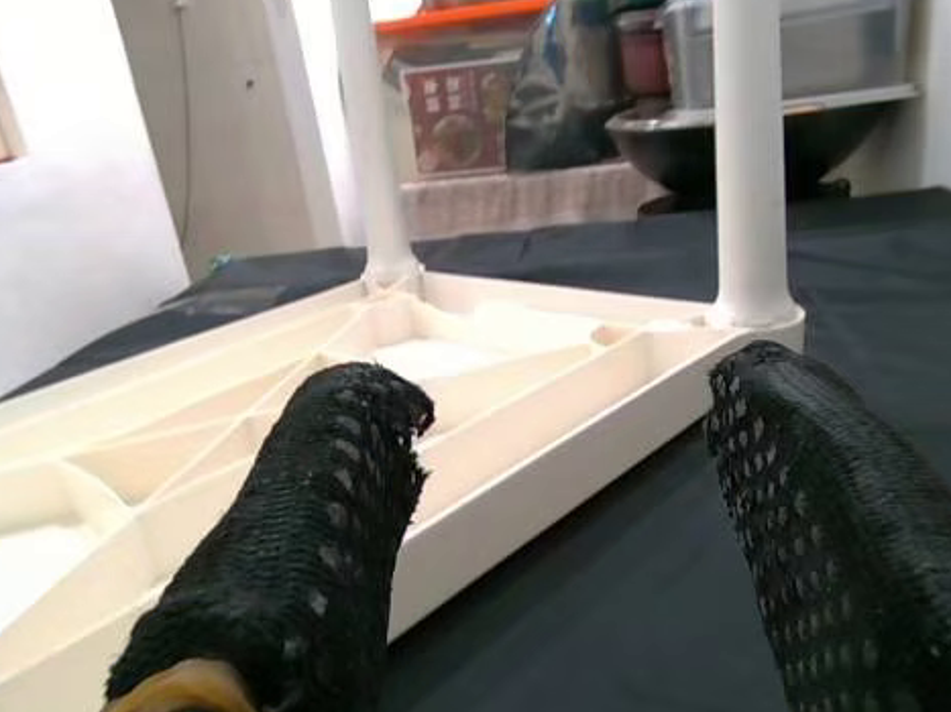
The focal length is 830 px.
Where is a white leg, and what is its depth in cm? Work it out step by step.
Pixel: (756, 300)
Edges: (715, 108), (780, 107)
Size in the image = √((780 − 715)² + (108 − 107)²) = 65 px
True size ≈ 2.9 cm
Distance from the camera = focal length × true size ÷ size in the image = 830 × 2.9 ÷ 65 = 37.0 cm
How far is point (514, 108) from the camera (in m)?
1.194
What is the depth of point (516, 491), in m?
0.284
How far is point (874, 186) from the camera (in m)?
0.986
